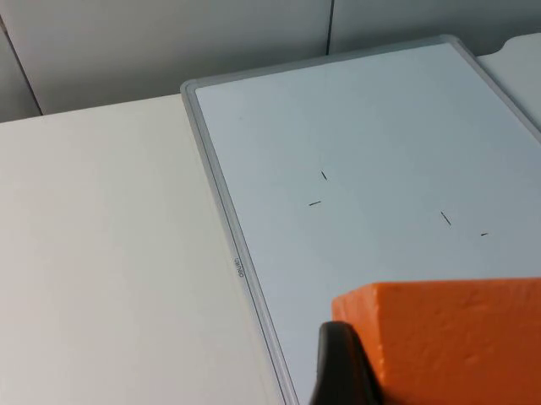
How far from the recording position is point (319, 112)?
0.631 meters

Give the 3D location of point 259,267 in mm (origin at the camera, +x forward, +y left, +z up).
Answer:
(491, 13, -53)

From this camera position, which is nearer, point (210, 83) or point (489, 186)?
point (489, 186)

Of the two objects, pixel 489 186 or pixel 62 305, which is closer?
pixel 62 305

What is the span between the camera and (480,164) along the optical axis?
58.0 cm

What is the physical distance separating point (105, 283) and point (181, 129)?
8.60 inches

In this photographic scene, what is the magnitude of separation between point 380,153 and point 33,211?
37.8cm

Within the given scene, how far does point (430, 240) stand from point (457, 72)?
0.287 meters

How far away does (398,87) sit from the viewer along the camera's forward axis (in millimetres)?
664

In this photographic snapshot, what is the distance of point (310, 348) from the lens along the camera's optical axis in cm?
44.1

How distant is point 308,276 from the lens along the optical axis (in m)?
0.485

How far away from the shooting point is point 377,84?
66.7 centimetres

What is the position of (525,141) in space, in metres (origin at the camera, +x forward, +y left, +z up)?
(0.605, -0.291, 0.082)

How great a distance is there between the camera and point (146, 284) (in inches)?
19.06

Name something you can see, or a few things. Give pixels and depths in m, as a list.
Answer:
- orange cube (448, 338): 0.102 m
- grey partition wall (170, 43): 0.659 m

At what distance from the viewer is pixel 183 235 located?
520 millimetres

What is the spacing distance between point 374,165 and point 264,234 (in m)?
0.155

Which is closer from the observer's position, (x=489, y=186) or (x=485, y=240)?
(x=485, y=240)
